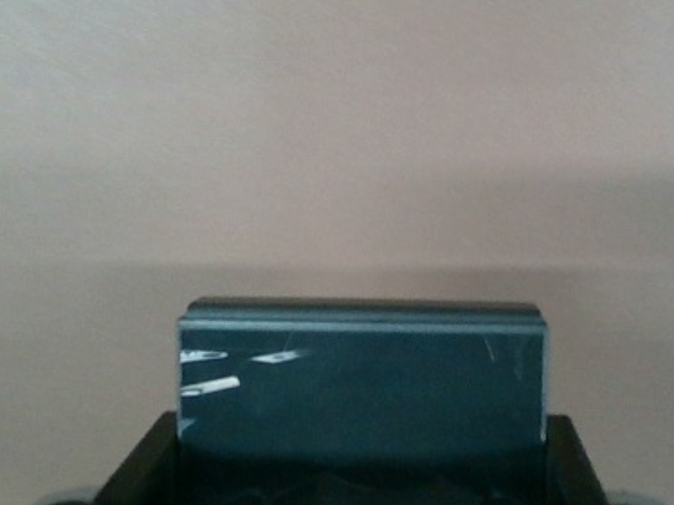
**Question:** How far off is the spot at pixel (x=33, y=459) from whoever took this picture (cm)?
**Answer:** 26.9

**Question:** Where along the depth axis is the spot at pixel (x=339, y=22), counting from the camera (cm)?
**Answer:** 22.7

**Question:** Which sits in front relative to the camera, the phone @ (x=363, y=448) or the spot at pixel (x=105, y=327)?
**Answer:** phone @ (x=363, y=448)

